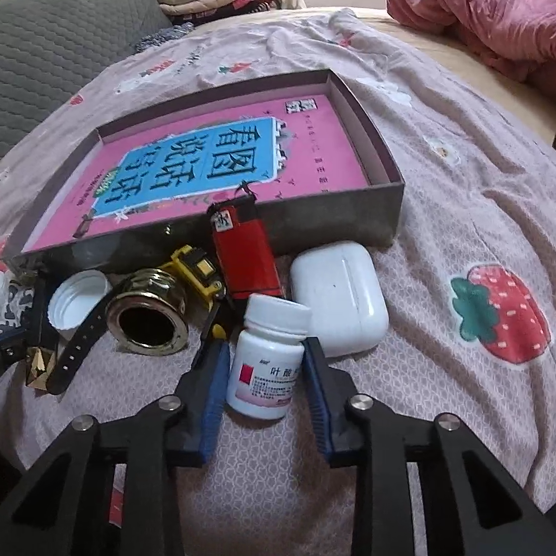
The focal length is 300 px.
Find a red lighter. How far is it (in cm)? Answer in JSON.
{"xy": [246, 252], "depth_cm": 12.6}
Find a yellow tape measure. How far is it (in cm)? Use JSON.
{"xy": [198, 271], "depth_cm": 13.4}
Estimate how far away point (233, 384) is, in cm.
10.9
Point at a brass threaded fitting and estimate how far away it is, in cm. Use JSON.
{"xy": [147, 314], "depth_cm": 14.4}
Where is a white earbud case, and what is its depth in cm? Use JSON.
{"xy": [337, 295], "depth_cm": 13.2}
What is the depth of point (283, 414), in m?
0.110
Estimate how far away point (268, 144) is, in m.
0.229
